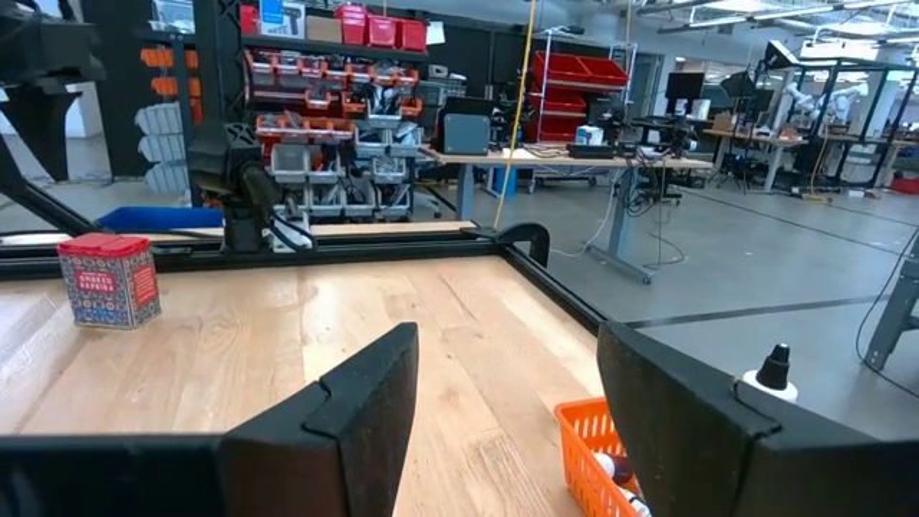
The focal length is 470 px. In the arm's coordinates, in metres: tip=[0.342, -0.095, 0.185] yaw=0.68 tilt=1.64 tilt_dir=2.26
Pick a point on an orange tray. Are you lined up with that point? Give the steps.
Orange tray: pixel (585, 422)
Where the gripper would land if lowered straight down: below the picture
Error right in the picture: about 0.079 m
Error up in the picture: about 0.161 m
Picture right, in the arm's axes = (cos(yaw), sin(yaw)) = (cos(0.68), sin(0.68)) = (0.778, 0.629)
Picture up, in the arm's axes = (-sin(yaw), cos(yaw)) = (-0.629, 0.778)
Move = error right * picture right + error up * picture up = 0.079 * (0.778, 0.629) + 0.161 * (-0.629, 0.778) = (-0.040, 0.175) m
New position = tip + move = (0.342, -0.095) + (-0.040, 0.175) = (0.302, 0.080) m
Distance to move = sqrt((-0.040)^2 + 0.175^2) = 0.180 m
Lined up (within 0.02 m)? 0.180 >= 0.02, so no
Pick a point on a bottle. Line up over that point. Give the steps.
Bottle: pixel (773, 372)
Where the gripper would land if lowered straight down: below the picture
Error right in the picture: about 0.170 m
Error up in the picture: about 0.132 m
Picture right, in the arm's axes = (cos(yaw), sin(yaw)) = (cos(0.68), sin(0.68)) = (0.778, 0.629)
Picture up, in the arm's axes = (-sin(yaw), cos(yaw)) = (-0.629, 0.778)
Move = error right * picture right + error up * picture up = 0.170 * (0.778, 0.629) + 0.132 * (-0.629, 0.778) = (0.049, 0.210) m
New position = tip + move = (0.342, -0.095) + (0.049, 0.210) = (0.391, 0.115) m
Distance to move = sqrt(0.049^2 + 0.210^2) = 0.216 m
Lined up before moving (within 0.02 m)? 0.216 >= 0.02, so no
